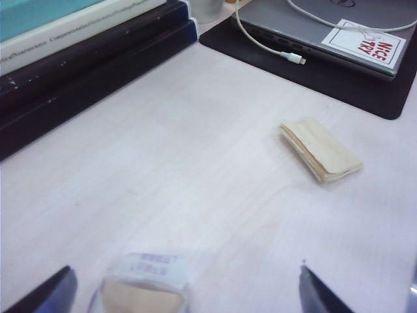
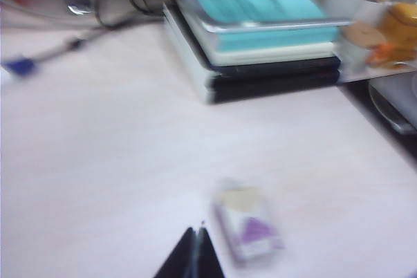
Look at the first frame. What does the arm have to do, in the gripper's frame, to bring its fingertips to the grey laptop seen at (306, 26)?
Right 132 mm; up 38 mm; forward 377 mm
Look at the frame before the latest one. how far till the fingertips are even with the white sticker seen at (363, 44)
About 345 mm
